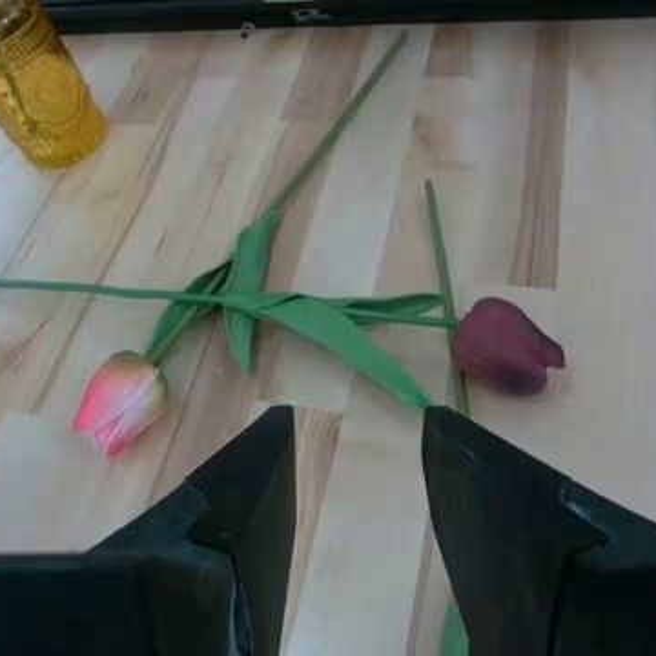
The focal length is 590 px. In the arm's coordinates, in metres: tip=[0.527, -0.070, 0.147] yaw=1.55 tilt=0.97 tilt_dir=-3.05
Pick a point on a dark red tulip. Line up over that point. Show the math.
Dark red tulip: pixel (507, 343)
Spot straight below the gripper: (393, 596)
Error right in the picture ≈ 0.056 m
Error up in the picture ≈ 0.089 m
Picture right, in the arm's axes = (cos(yaw), sin(yaw)) = (cos(1.55), sin(1.55)) = (0.021, 1.000)
Picture up, in the arm's axes = (-sin(yaw), cos(yaw)) = (-1.000, 0.021)
Move = error right × picture right + error up × picture up = 0.056 × (0.021, 1.000) + 0.089 × (-1.000, 0.021) = (-0.088, 0.058) m
Goal = tip + move = (0.527, -0.070) + (-0.088, 0.058) = (0.439, -0.012) m
Distance to move = √((-0.088)² + 0.058²) = 0.105 m
Lined up already (within 0.02 m)? 0.105 ≥ 0.02, so no
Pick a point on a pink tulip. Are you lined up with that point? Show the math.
Pink tulip: pixel (121, 401)
Spot straight below the gripper: (393, 596)
Error right in the picture ≈ -0.112 m
Error up in the picture ≈ 0.079 m
Picture right, in the arm's axes = (cos(yaw), sin(yaw)) = (cos(1.55), sin(1.55)) = (0.021, 1.000)
Picture up, in the arm's axes = (-sin(yaw), cos(yaw)) = (-1.000, 0.021)
Move = error right × picture right + error up × picture up = -0.112 × (0.021, 1.000) + 0.079 × (-1.000, 0.021) = (-0.081, -0.110) m
Goal = tip + move = (0.527, -0.070) + (-0.081, -0.110) = (0.446, -0.180) m
Distance to move = √((-0.081)² + (-0.110)²) = 0.137 m
Lined up (within 0.02 m)? 0.137 ≥ 0.02, so no
